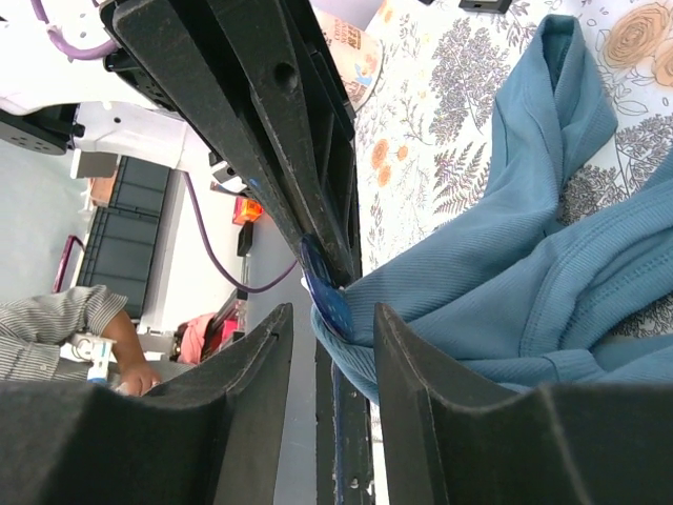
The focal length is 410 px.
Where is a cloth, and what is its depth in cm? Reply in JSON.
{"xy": [192, 344], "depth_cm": 112.7}
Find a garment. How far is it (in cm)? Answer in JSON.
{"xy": [517, 294], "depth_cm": 20.8}
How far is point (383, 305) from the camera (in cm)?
13.8
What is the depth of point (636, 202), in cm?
20.4
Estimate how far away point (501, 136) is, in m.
0.319
